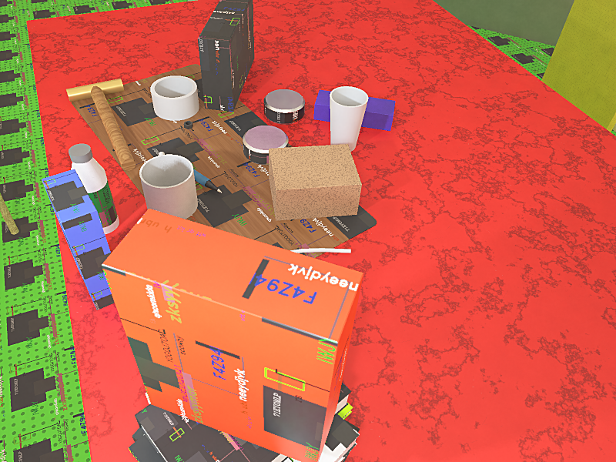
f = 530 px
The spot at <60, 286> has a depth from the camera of 1890 mm.
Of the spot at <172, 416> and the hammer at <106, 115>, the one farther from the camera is the hammer at <106, 115>.
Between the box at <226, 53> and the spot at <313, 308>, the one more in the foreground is the spot at <313, 308>.
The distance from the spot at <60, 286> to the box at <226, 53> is 1269 mm.
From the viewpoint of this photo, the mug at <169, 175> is 898 mm away.
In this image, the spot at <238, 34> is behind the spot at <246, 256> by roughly 653 mm.
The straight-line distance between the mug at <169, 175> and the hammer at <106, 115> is 235 mm.
